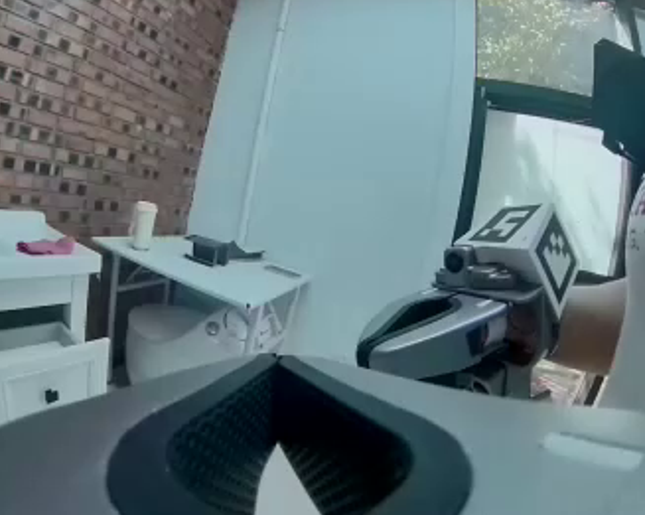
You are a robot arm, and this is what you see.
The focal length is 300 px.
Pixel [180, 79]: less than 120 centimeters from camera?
no
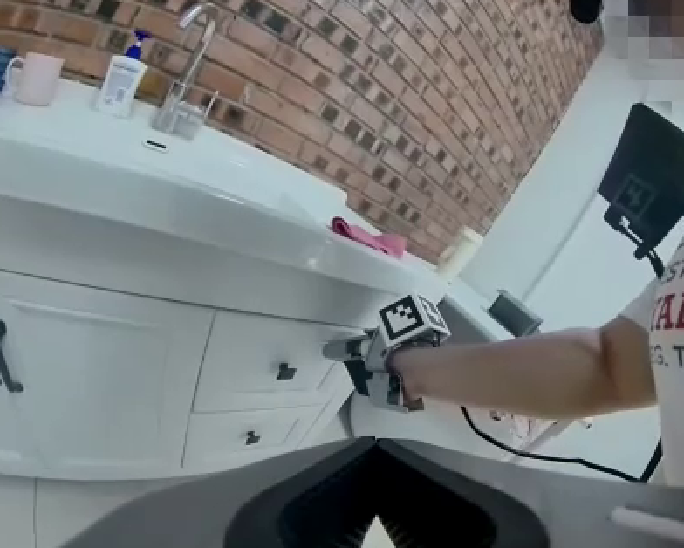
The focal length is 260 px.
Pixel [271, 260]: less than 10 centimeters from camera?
no
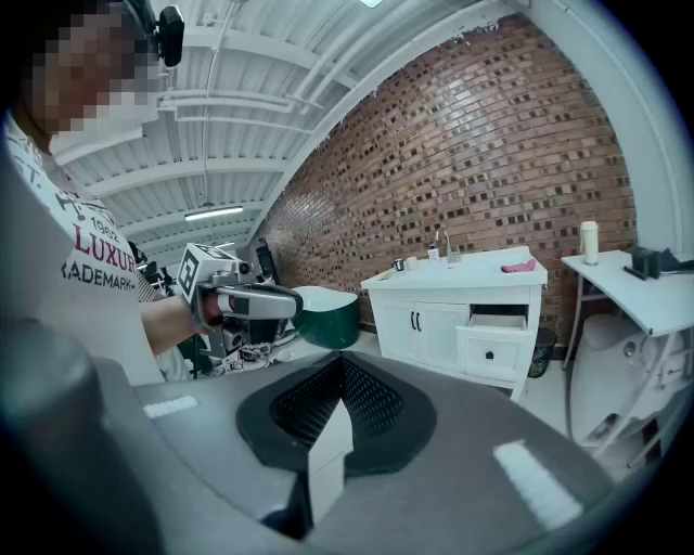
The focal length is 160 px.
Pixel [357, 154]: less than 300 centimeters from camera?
yes
